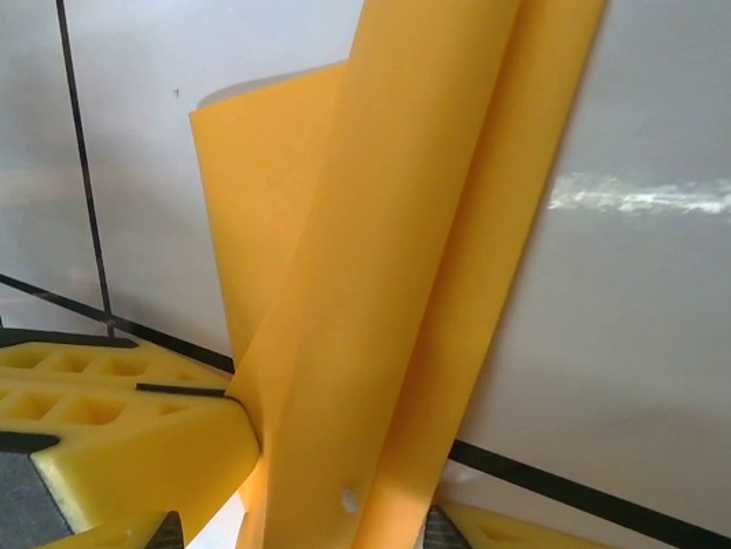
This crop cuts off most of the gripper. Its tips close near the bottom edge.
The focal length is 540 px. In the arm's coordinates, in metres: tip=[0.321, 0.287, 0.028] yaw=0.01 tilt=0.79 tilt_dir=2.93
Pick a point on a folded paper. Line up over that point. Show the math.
Folded paper: pixel (403, 248)
Where the gripper would land: (304, 536)
Error right in the picture ≈ 0.015 m
Error up in the picture ≈ 0.050 m
Picture right, in the arm's axes = (cos(yaw), sin(yaw)) = (cos(0.01), sin(0.01)) = (1.000, 0.010)
Picture up, in the arm's axes = (-sin(yaw), cos(yaw)) = (-0.010, 1.000)
Move = error right · picture right + error up · picture up = 0.015 · (1.000, 0.010) + 0.050 · (-0.010, 1.000) = (0.014, 0.050) m
Target = tip + move = (0.321, 0.287) + (0.014, 0.050) = (0.335, 0.337) m
Distance to move = √(0.014² + 0.050²) = 0.052 m
Lined up already (within 0.02 m)? 0.052 ≥ 0.02, so no
